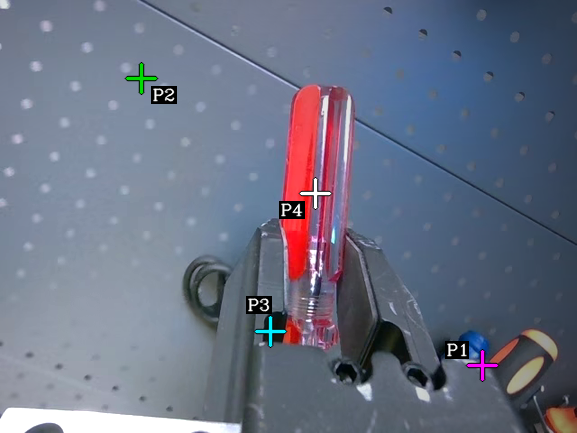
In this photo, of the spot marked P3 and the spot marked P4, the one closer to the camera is the spot marked P3.
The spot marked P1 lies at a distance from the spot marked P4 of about 6.6 cm.
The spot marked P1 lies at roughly 6.8 cm from the camera.
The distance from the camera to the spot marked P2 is 21.5 cm.
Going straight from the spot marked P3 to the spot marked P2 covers 19.4 cm.
